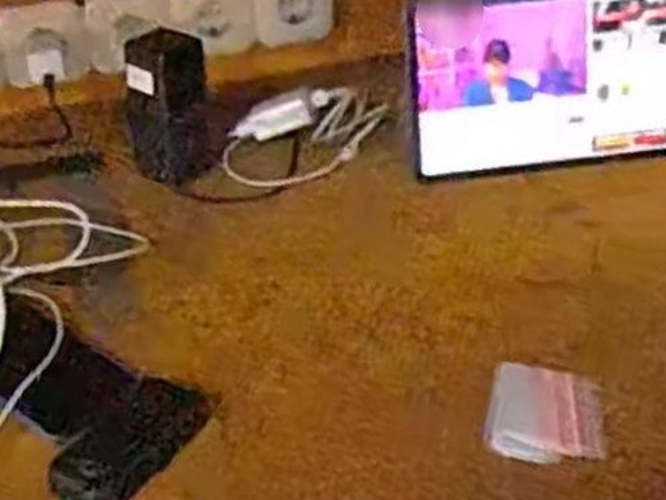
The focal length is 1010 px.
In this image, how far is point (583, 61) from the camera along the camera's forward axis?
89.1 cm

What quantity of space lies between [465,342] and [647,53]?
0.351 meters

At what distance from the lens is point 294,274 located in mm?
784

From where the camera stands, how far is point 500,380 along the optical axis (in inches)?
26.71

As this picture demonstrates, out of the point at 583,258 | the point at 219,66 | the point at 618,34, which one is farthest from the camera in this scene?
the point at 219,66

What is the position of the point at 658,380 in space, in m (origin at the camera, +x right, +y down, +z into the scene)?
(0.216, 0.087, 0.681)

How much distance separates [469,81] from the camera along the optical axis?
0.883 metres

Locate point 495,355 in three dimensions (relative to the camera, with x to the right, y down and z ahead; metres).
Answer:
(0.112, 0.073, 0.701)

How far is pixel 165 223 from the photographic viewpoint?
834 mm

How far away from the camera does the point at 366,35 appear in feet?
3.408

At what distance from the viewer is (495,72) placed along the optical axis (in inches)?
34.82

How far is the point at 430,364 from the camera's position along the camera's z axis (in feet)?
2.281

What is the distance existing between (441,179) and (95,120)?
333 millimetres

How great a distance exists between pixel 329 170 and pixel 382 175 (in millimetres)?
51

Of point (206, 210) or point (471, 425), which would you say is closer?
point (471, 425)

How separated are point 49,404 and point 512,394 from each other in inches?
11.81

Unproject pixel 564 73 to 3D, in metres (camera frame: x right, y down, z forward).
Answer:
(0.201, -0.154, 0.892)

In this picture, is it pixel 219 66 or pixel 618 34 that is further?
pixel 219 66

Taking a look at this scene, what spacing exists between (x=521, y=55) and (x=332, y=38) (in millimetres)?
224

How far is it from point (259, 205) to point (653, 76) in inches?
14.41

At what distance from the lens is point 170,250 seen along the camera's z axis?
79.8 cm

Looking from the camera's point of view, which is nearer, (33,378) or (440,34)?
(33,378)

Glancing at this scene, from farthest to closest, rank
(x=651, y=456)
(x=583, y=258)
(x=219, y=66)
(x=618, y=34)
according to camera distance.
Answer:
(x=219, y=66), (x=618, y=34), (x=583, y=258), (x=651, y=456)
